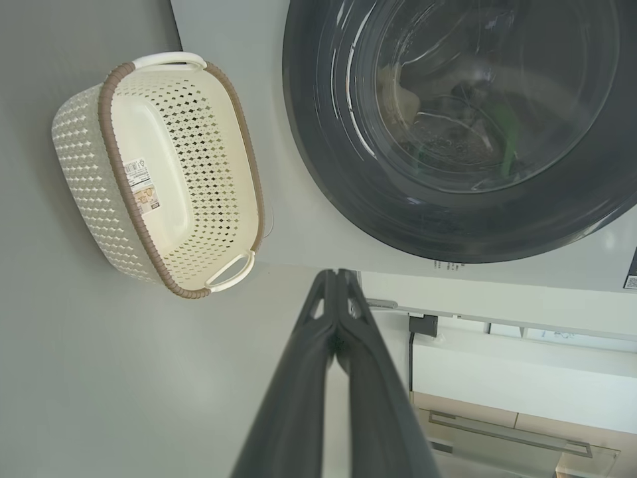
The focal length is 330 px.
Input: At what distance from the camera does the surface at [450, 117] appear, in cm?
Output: 42.7 cm.
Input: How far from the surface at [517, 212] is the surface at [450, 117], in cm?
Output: 15.5 cm.
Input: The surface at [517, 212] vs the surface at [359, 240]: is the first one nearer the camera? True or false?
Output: True.
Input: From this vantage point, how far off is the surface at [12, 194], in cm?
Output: 36.2 cm.
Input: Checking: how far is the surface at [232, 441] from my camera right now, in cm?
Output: 72.1 cm.
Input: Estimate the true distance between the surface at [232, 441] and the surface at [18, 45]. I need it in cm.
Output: 77.4 cm.
